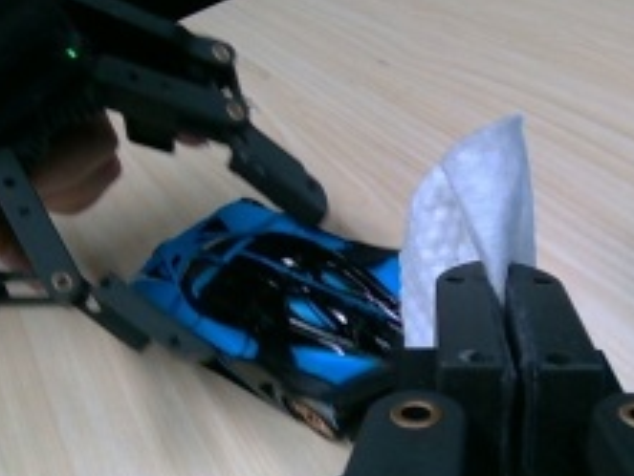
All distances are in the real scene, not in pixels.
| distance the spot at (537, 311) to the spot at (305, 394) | 11.4 cm |
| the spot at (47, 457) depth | 23.7 cm |
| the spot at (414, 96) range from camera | 35.4 cm |
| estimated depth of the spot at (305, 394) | 18.7 cm |
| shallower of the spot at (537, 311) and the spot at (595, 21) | The spot at (537, 311) |
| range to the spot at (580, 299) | 21.1 cm |
